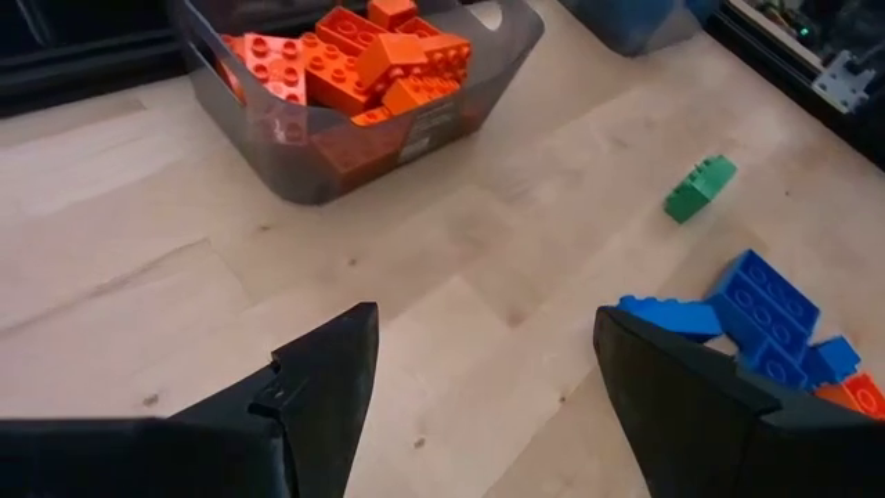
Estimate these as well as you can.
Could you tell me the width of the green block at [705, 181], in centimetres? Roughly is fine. 3 cm
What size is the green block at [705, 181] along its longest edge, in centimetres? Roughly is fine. 7 cm
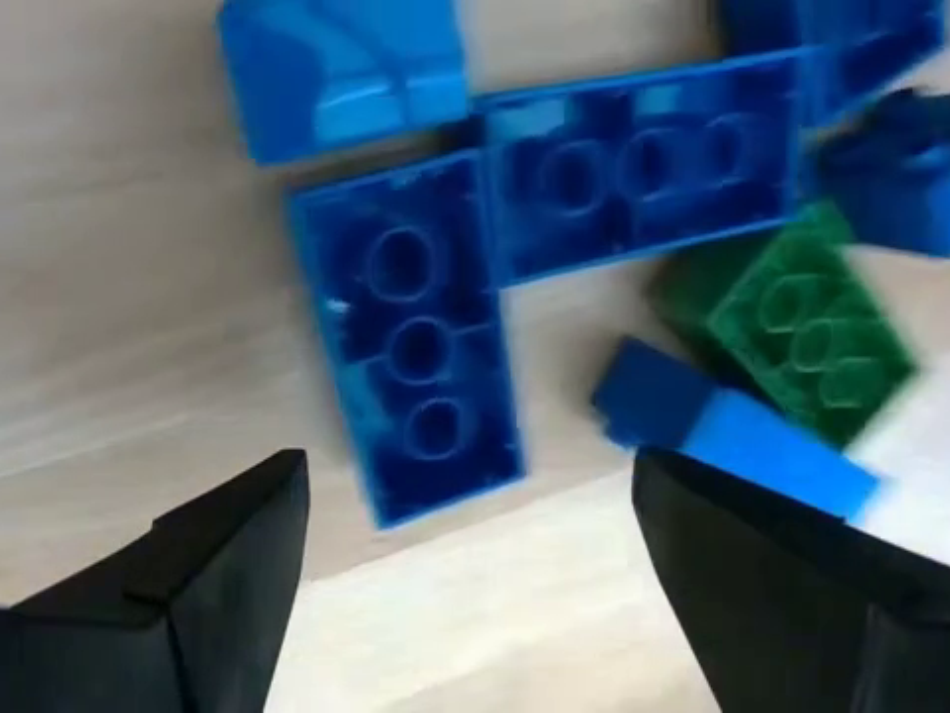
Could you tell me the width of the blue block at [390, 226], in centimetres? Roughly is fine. 3 cm
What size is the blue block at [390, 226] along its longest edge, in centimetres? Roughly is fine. 6 cm
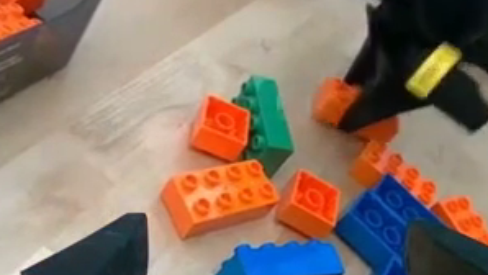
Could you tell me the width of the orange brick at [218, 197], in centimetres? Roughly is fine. 3 cm
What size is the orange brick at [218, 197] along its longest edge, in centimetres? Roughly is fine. 6 cm
